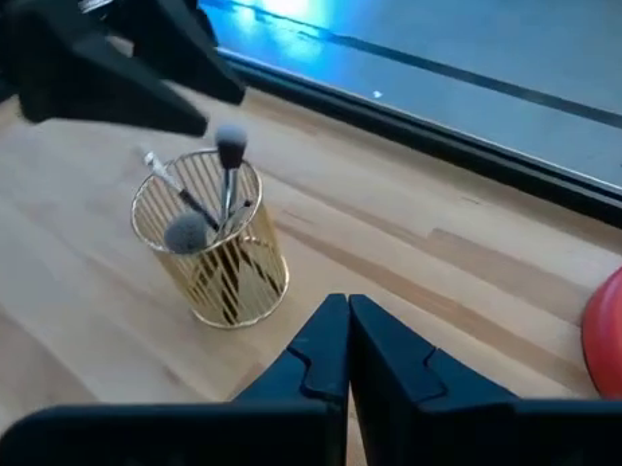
(1) Need depth of the point at (x=446, y=378) from the camera. Reply in plain English.
Solution: Close to 2.6 inches.
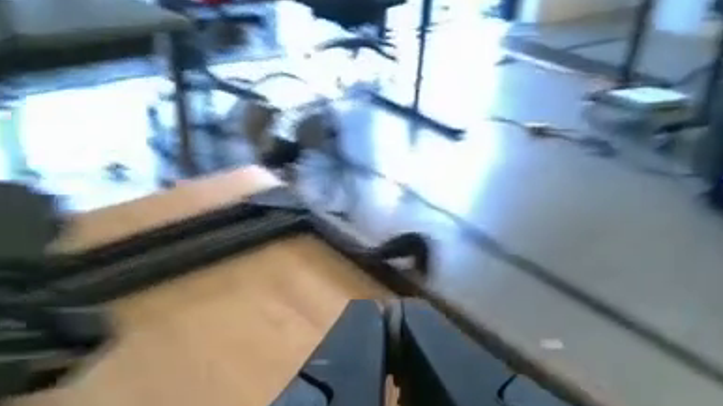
(2) Need depth of the point at (x=347, y=21) from the camera. Reply in plain English.
Solution: Close to 143.5 inches.
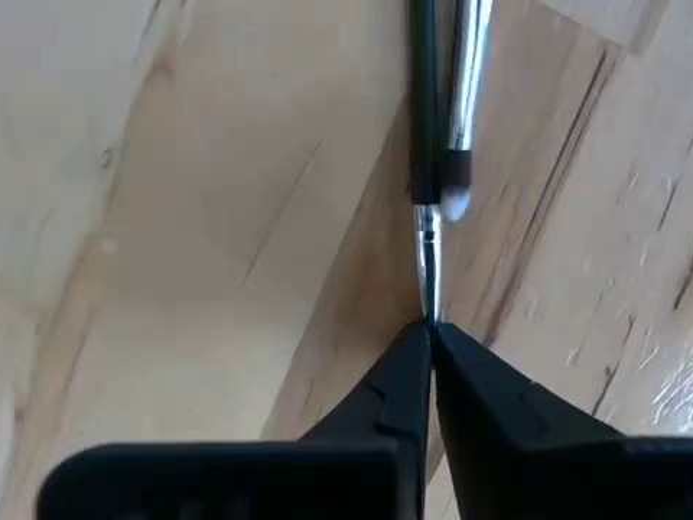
(3) Need depth of the point at (x=497, y=429) from the camera. Reply in plain English.
Solution: Close to 2.4 inches.
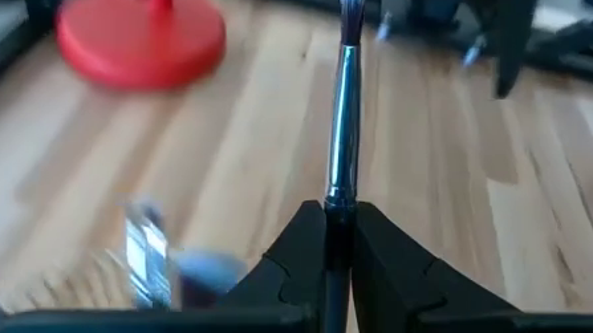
(4) Need depth of the point at (x=511, y=238) from the camera. Reply in plain English.
Solution: Close to 13.0 inches.
